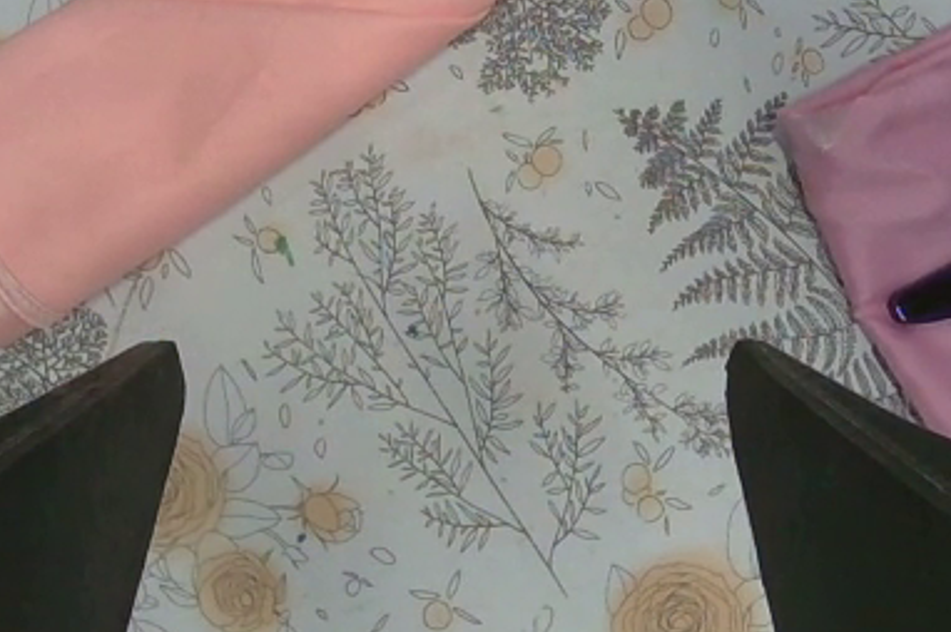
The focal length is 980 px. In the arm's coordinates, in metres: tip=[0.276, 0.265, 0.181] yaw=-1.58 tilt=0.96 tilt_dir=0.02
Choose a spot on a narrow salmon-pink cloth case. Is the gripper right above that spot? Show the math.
Narrow salmon-pink cloth case: at (78, 148)
Spot straight below the gripper: (481, 345)
Error right in the image ≈ -0.123 m
Error up in the image ≈ 0.060 m
Image right, in the arm's axes = (cos(yaw), sin(yaw)) = (cos(-1.58), sin(-1.58)) = (-0.009, -1.000)
Image up, in the arm's axes = (-sin(yaw), cos(yaw)) = (1.000, -0.009)
Move = error right × image right + error up × image up = -0.123 × (-0.009, -1.000) + 0.060 × (1.000, -0.009) = (0.061, 0.122) m
Goal = tip + move = (0.276, 0.265) + (0.061, 0.122) = (0.337, 0.387) m
Distance to move = √(0.061² + 0.122²) = 0.136 m
Lined up (within 0.02 m)? 0.136 ≥ 0.02, so no
